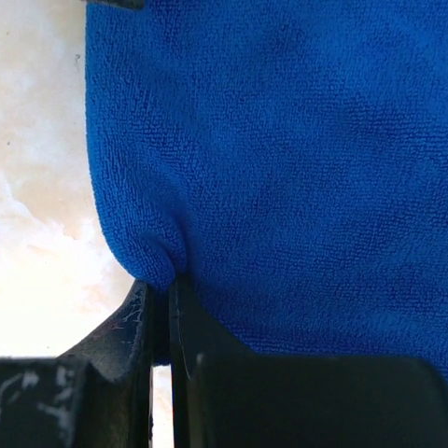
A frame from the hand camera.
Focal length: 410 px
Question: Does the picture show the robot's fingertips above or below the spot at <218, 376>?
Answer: The robot's fingertips appear above the spot at <218, 376> in the picture.

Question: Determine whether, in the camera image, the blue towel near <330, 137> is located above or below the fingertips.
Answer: In the camera image, the blue towel near <330, 137> is above the fingertips.

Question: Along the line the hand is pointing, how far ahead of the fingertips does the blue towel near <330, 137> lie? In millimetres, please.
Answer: I'd say 17 millimetres.

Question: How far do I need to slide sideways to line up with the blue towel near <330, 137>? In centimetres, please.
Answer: Something like 5.0 centimetres right.

